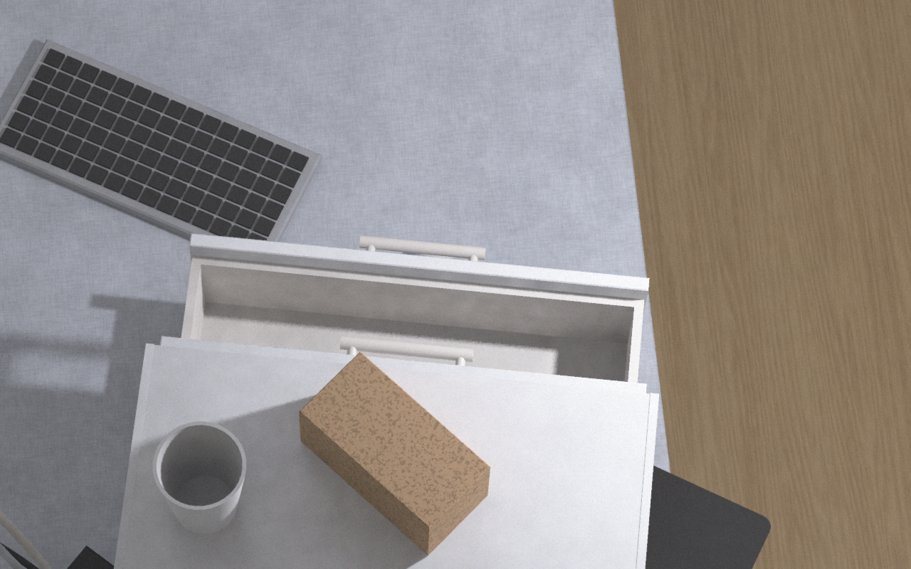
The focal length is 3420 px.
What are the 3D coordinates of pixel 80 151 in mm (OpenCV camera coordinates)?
(-365, -129, 3333)

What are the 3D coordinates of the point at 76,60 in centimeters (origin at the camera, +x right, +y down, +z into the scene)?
(-37.4, -22.1, 337.1)

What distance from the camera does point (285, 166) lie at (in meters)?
3.335

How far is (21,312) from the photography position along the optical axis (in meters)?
3.286

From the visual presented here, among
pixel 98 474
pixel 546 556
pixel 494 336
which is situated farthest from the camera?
pixel 98 474

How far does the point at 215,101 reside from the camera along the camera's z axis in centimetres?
337.6

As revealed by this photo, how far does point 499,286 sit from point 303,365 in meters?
0.257

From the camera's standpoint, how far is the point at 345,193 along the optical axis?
3.340m

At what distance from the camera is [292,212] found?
3318 mm

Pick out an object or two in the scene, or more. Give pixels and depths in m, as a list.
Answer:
- cup (201, 474): 2.712 m
- keyboard (152, 150): 3.335 m

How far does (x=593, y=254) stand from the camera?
332.1cm

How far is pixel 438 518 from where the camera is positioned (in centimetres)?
263.6

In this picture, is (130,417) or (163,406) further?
(130,417)

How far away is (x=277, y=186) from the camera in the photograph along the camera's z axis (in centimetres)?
332.3

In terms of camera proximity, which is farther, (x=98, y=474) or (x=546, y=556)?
(x=98, y=474)

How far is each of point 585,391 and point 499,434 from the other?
7.9 cm

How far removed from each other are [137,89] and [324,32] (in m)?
0.198

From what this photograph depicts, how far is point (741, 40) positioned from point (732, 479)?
598mm
